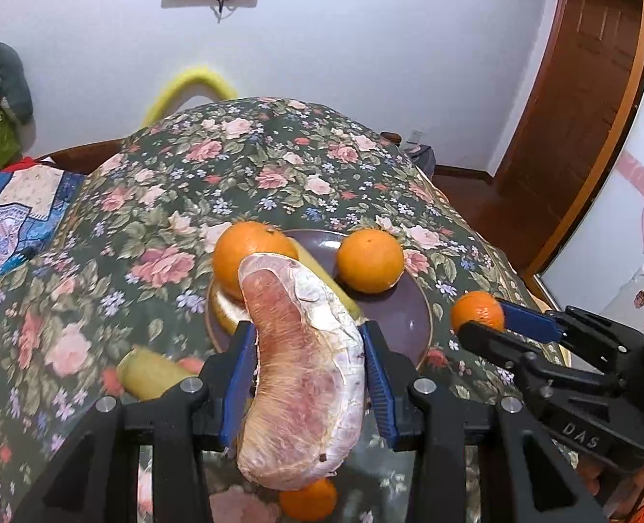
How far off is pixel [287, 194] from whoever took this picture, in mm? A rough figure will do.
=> 392 millimetres
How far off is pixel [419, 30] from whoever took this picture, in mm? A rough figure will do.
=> 1155 millimetres
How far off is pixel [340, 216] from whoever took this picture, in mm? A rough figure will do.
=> 394 millimetres
